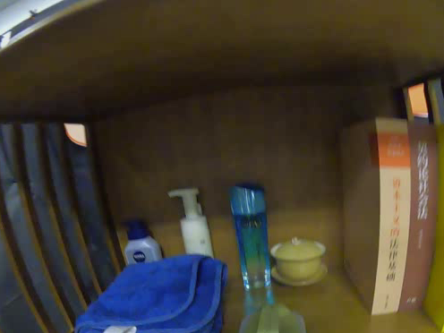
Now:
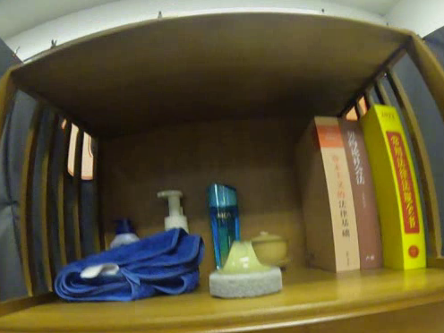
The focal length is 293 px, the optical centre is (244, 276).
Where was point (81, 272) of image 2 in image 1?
out of view
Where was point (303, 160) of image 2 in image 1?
[349, 155]
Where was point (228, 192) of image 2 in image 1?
[254, 195]
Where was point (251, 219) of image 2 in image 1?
[282, 217]
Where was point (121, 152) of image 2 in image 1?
[119, 136]
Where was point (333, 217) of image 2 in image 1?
[380, 259]
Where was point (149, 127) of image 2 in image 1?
[150, 103]
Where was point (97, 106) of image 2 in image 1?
[70, 99]
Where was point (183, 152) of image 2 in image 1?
[197, 133]
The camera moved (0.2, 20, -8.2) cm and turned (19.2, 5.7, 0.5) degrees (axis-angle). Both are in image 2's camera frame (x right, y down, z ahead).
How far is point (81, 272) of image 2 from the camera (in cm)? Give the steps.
Match in image 1: out of view, so can't triangulate
Depth ~ 35.2 cm
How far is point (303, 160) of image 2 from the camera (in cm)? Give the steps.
Match in image 1: (349, 155)
Lens distortion: too large to triangulate
Depth ~ 54.0 cm
